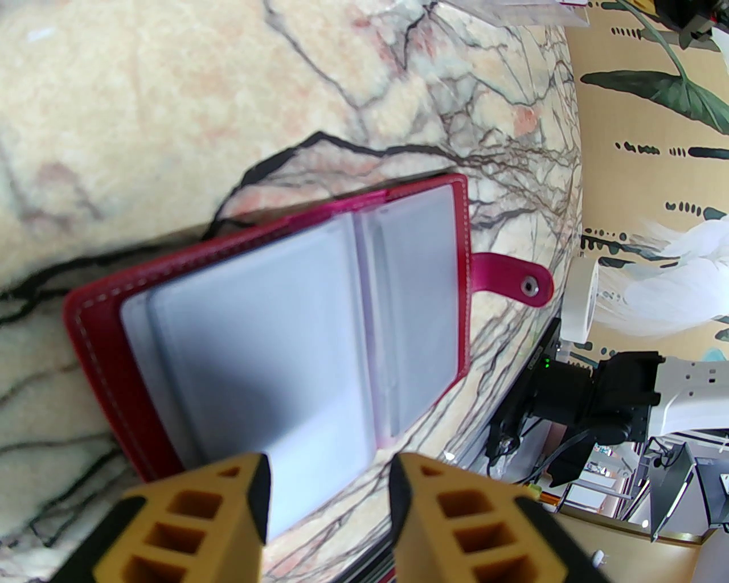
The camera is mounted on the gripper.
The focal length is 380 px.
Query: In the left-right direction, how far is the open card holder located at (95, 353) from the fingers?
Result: Left by 4.1 centimetres.
